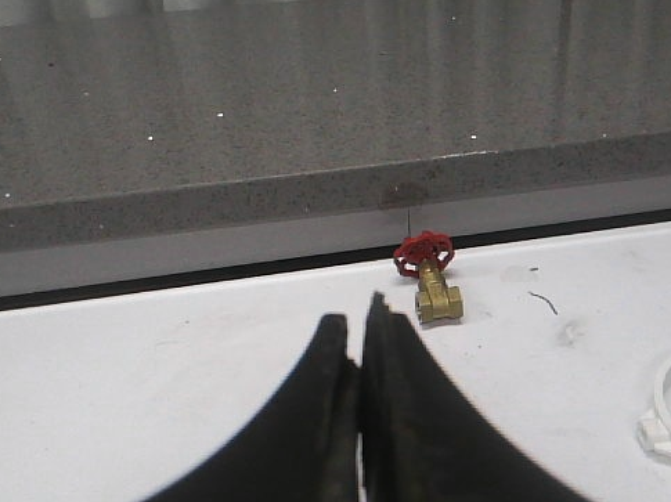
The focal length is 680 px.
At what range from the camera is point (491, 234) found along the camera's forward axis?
2.037ft

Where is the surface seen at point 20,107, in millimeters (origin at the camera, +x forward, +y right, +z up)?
(756, -344, 158)

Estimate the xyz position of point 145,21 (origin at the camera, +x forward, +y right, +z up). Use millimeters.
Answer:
(1048, -292, 355)

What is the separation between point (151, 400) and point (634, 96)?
1.670ft

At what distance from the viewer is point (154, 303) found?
587 mm

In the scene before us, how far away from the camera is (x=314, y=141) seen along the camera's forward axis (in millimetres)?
613

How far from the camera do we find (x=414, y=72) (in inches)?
29.52

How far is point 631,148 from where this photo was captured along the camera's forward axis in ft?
1.873

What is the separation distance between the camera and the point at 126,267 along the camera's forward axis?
1.970ft

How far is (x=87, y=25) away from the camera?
1.049m

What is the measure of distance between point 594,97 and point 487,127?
12.5cm

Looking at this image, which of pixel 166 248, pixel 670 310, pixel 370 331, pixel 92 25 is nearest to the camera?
pixel 370 331

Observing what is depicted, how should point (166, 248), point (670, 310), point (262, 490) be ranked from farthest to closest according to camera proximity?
point (166, 248) > point (670, 310) > point (262, 490)

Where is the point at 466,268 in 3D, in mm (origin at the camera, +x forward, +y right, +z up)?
(588, 115, -16)

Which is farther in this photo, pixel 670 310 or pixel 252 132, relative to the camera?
pixel 252 132

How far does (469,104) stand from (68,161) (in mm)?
379

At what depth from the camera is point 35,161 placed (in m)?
0.628

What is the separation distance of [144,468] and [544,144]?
1.287 feet

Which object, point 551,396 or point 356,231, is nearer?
point 551,396

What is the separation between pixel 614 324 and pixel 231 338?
11.57 inches

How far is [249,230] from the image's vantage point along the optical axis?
59.1cm

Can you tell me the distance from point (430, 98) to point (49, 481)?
469 mm

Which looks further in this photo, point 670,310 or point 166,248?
point 166,248
